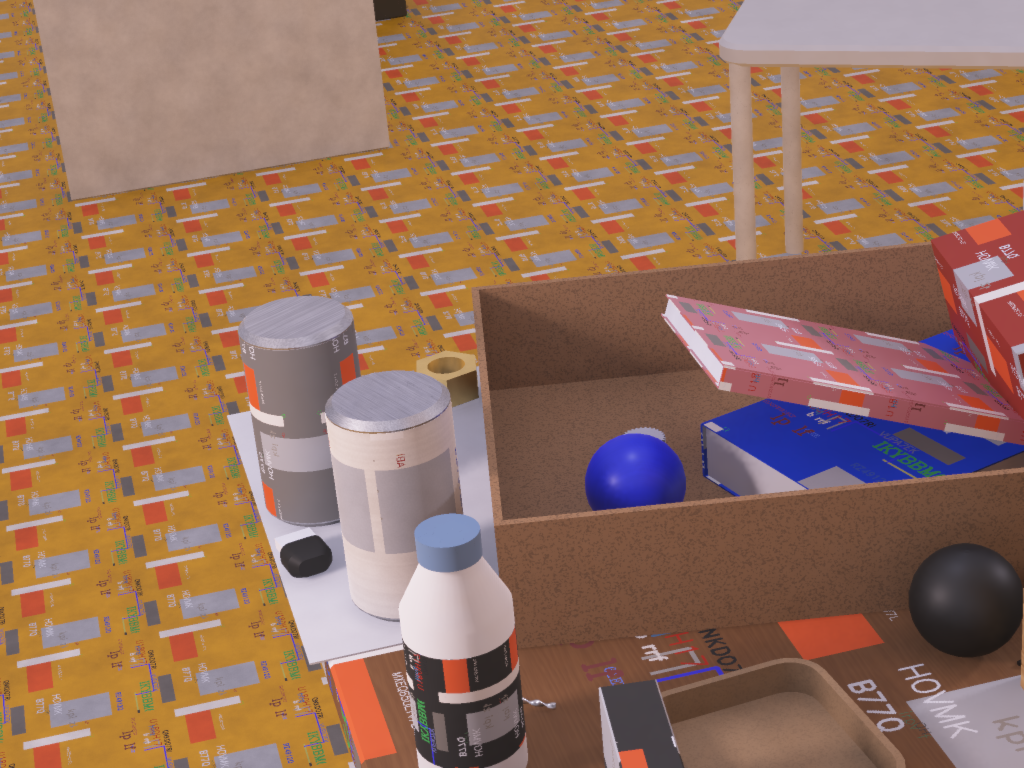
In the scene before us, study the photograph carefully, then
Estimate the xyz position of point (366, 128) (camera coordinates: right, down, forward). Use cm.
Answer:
(-26.5, -46.6, 374.7)

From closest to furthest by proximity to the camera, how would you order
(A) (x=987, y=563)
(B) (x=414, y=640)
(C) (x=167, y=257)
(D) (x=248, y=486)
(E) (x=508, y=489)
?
(B) (x=414, y=640) → (A) (x=987, y=563) → (E) (x=508, y=489) → (D) (x=248, y=486) → (C) (x=167, y=257)

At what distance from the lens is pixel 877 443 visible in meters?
1.15

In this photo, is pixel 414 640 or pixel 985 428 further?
pixel 985 428

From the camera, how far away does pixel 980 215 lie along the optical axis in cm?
326.4

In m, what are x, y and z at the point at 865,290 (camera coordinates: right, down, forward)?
(0.226, -0.060, 1.316)

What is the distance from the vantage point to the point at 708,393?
1.30m

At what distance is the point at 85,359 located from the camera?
10.044ft

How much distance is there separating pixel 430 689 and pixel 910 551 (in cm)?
27.3

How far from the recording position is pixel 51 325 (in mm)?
3184

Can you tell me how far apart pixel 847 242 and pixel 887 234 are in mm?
68

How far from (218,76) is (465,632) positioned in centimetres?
283.3

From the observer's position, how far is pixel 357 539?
1.08 meters

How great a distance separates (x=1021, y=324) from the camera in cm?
109.6

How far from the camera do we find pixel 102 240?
3.48m

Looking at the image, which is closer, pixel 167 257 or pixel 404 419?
pixel 404 419

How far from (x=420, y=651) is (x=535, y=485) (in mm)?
292

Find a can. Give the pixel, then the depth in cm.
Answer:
[390, 478], 105.7 cm

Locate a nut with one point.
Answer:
[453,374]
